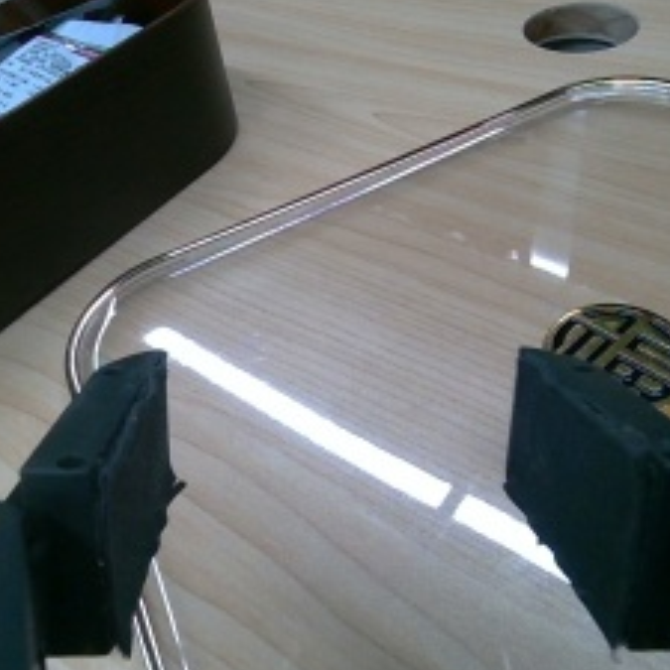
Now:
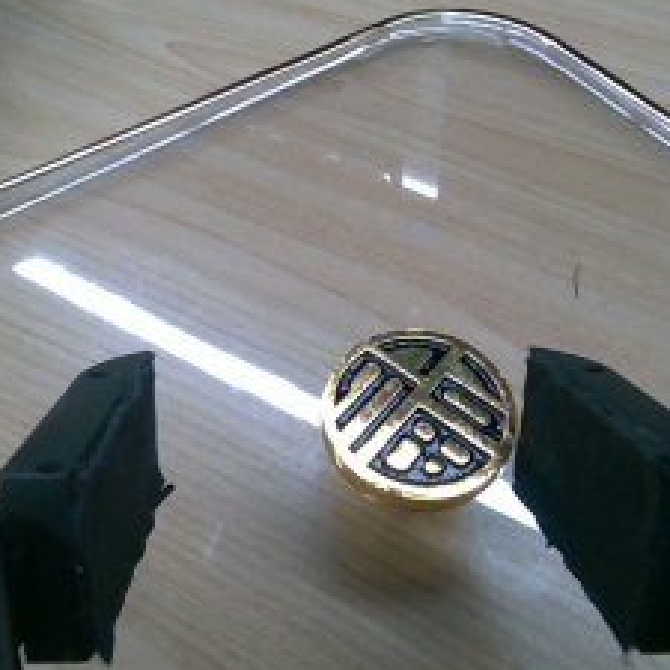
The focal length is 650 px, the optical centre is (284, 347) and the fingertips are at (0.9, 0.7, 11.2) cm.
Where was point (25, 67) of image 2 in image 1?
[263, 135]
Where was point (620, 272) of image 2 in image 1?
out of view
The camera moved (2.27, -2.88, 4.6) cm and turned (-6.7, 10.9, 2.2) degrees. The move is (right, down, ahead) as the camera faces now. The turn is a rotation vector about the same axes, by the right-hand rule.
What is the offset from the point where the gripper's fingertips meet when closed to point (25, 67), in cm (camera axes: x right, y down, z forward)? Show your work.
In image 1: (263, 135)
Lens distortion: small
With the camera's turn undone = (263, 135) rotated by (6.7, -10.9, -2.2) degrees = (122, 43)
Parallax in x = 122 - 25 = 97 px
Pixels from centre = 122 - 284 = -162 px
Depth = (focal length × move right - pixels from centre × move ahead) / parallax = (650 × 2.27 - (-162) × 4.6) / 97 = (1475.5 - (-745.2)) / 97 = 2220.7 / 97 = 22.9 cm
Right of the camera ≈ -9.2 cm
Down from the camera ≈ -10.0 cm
Offset = (right, down, depth) - fingertips = (-9.2, -10.0, 22.9) - (0.9, 0.7, 11.2) = (-10.1, -10.7, 11.7) cm
Between the fingers? no
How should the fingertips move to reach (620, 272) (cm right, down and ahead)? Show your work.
In image 1: out of view, so can't triangulate
Depth ≈ 16.1 cm
Right of the camera = (x - centre x) × depth / focal length = (620 - 284) × 16.1 / 650 = 8.3 cm
Down from the camera = (y - centre y) × depth / focal length = (272 - 347) × 16.1 / 650 = -1.9 cm
Offset = (right, down, depth) - fingertips = (8.3, -1.9, 16.1) - (0.9, 0.7, 11.2) = (7.4, -2.6, 4.9) cm
Between the fingers? no
